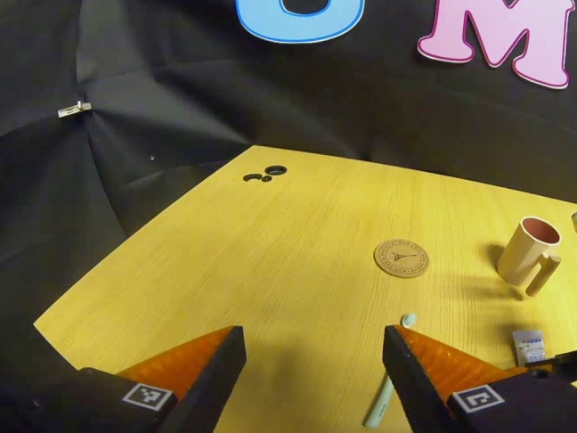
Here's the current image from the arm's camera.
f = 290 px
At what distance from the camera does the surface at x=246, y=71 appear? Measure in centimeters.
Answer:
59.3 cm, roughly.
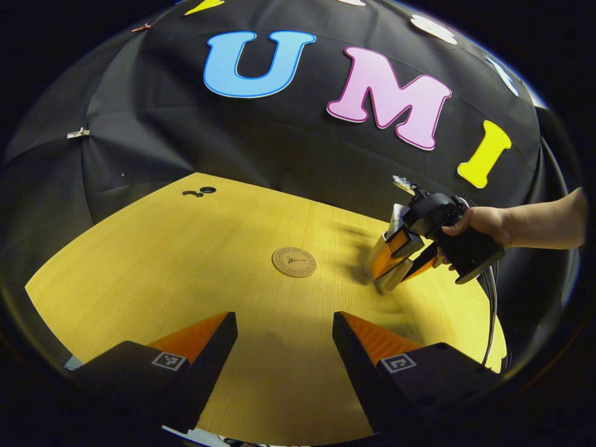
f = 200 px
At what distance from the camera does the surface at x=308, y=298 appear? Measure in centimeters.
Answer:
29.9 cm, roughly.
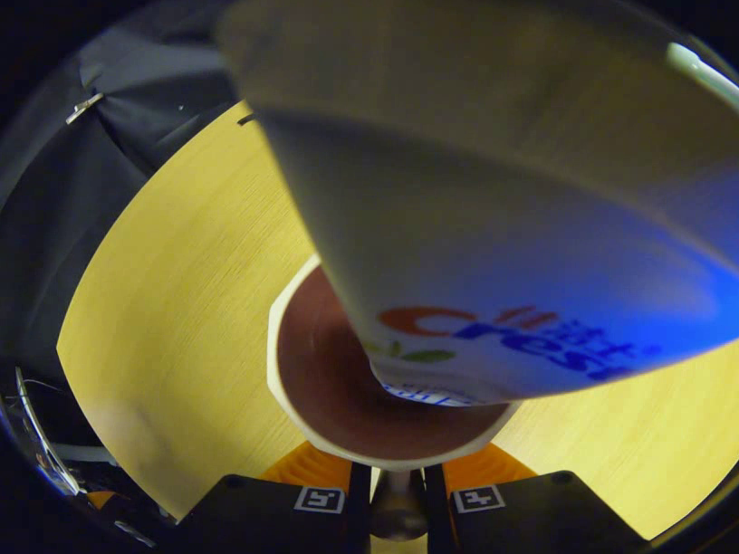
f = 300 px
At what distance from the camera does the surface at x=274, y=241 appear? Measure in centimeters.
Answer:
25.7 cm, roughly.
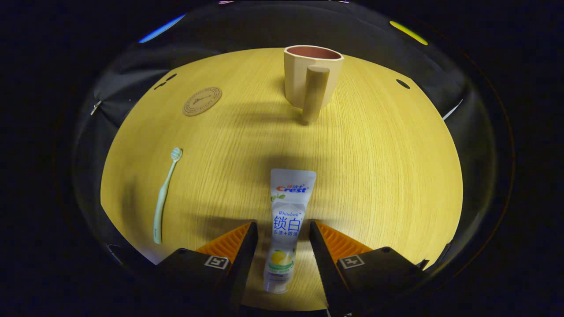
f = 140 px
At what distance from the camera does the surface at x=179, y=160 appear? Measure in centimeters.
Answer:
18.5 cm, roughly.
